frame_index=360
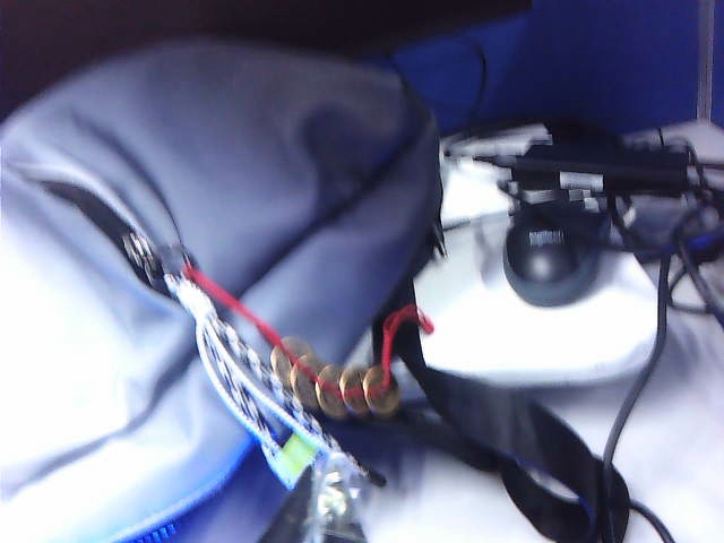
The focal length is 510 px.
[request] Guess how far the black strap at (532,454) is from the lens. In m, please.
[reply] 0.204 metres
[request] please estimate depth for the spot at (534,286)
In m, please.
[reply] 0.299 metres
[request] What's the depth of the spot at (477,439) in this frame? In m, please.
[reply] 0.215 metres
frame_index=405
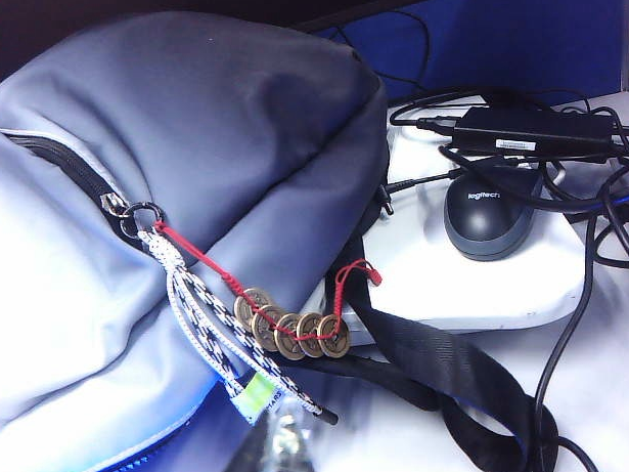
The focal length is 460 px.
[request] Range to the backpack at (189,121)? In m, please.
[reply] 0.289 metres
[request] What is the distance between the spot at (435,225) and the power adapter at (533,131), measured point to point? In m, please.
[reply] 0.138 metres
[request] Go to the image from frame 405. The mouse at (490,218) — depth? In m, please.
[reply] 0.294 metres
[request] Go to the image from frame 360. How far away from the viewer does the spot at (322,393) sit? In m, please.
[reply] 0.250 metres
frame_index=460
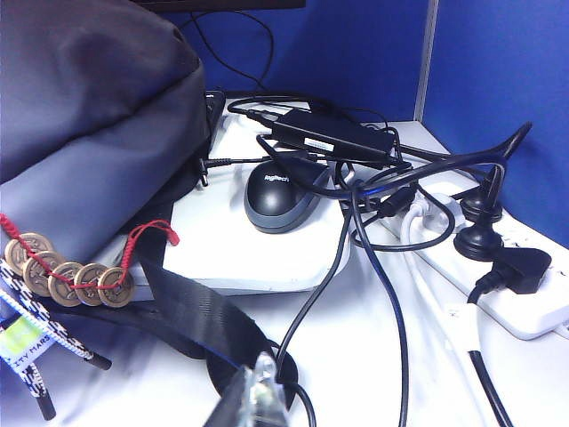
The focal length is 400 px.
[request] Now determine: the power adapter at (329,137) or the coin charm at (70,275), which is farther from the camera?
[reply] The power adapter
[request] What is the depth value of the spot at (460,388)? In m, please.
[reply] 0.253 metres
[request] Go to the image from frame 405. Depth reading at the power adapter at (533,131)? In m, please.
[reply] 0.403 metres
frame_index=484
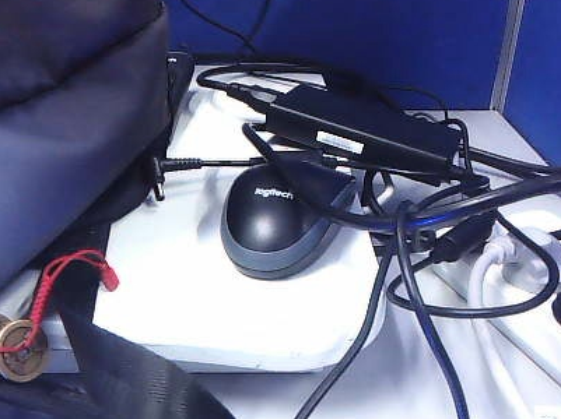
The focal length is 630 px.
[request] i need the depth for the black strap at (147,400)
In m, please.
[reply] 0.201 metres
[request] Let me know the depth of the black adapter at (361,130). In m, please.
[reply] 0.430 metres
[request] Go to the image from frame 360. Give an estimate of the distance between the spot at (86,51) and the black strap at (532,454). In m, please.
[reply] 0.581 metres
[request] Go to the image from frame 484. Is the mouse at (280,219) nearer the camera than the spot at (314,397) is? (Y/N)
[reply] N
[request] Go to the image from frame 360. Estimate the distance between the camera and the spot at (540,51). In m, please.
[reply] 0.622 metres
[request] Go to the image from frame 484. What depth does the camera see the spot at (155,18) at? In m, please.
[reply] 0.300 metres
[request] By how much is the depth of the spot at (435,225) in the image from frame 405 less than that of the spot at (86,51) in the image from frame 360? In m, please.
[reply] 0.191 metres
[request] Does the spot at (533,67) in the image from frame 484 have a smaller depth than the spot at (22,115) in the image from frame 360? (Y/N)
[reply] N
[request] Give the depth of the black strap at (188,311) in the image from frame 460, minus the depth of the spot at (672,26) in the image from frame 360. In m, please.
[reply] -0.382 metres
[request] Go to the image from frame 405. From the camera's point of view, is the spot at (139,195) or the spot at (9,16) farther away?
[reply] The spot at (9,16)
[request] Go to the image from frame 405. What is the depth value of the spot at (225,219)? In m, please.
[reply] 0.271 metres
